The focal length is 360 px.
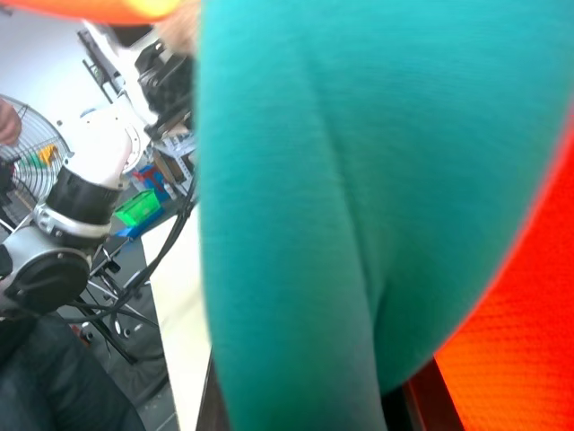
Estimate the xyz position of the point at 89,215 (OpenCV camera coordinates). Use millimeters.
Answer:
(-171, 1, 312)

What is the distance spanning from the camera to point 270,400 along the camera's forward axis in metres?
0.05

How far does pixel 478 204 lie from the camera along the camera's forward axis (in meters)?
0.06

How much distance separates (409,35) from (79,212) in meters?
0.32

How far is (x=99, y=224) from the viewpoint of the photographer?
320 millimetres

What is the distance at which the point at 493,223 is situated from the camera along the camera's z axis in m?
0.06

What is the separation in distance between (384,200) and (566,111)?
36 millimetres

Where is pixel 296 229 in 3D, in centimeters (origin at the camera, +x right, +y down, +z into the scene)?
(0.2, 0.2, 5.5)

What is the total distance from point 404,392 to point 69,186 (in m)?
0.32

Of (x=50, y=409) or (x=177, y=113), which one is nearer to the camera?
(x=177, y=113)

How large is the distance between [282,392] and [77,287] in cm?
32.4

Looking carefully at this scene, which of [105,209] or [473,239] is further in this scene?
[105,209]

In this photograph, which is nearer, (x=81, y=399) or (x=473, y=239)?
(x=473, y=239)

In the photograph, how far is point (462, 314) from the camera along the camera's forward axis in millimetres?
66

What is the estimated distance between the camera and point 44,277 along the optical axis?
11.65 inches

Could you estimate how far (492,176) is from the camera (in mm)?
61

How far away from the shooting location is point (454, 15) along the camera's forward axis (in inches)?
2.29
